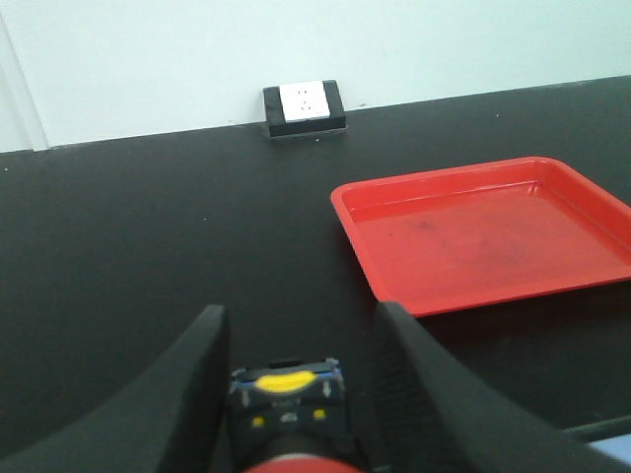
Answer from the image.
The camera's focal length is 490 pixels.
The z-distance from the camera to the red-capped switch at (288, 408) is 112 mm.
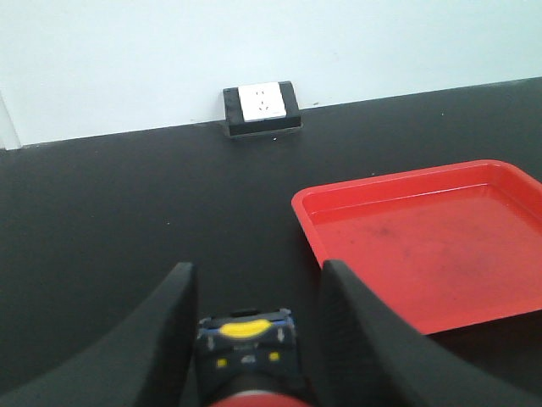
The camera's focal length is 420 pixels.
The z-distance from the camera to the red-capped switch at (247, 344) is 112 mm.
